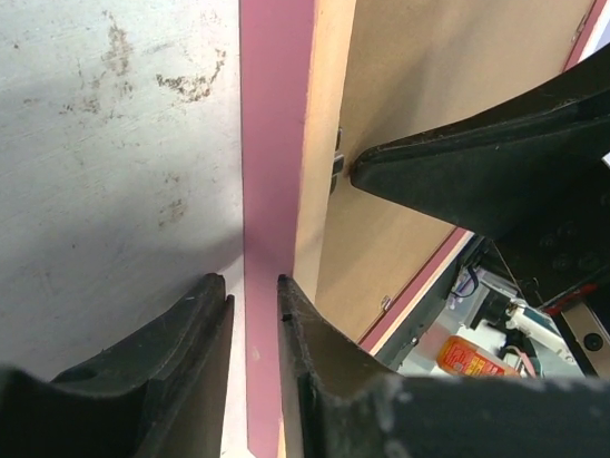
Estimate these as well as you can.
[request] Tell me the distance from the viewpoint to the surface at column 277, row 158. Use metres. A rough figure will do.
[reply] 0.13 metres.
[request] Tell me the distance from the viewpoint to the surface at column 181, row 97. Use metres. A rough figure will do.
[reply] 0.10 metres.
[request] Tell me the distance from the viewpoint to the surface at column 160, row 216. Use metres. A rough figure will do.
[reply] 0.12 metres.
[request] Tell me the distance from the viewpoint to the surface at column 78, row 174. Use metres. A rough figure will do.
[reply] 0.09 metres.
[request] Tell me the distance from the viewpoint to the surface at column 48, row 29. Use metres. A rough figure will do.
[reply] 0.07 metres.
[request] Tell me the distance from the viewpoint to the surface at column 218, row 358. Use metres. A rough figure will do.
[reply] 0.12 metres.
